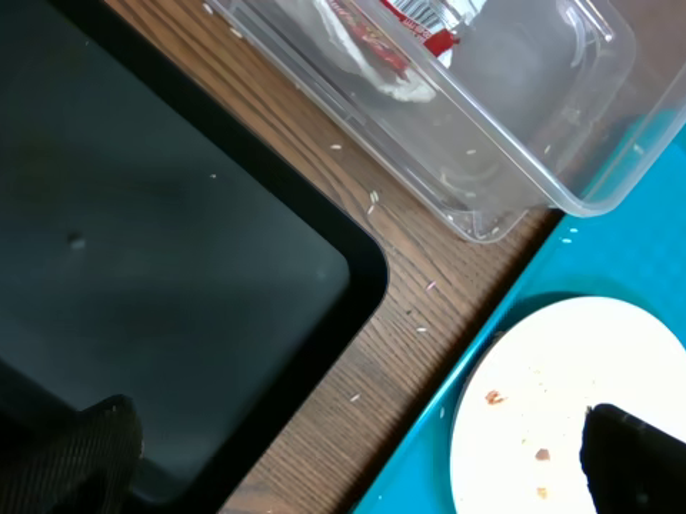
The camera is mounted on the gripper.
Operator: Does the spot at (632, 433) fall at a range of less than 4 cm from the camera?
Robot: Nope
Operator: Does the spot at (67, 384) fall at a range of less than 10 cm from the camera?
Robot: Nope
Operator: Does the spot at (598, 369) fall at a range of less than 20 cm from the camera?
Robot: Nope
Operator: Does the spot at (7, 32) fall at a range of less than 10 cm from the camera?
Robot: Nope
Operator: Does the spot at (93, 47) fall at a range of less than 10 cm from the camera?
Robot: Nope
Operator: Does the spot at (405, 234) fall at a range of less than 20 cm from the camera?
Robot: Nope
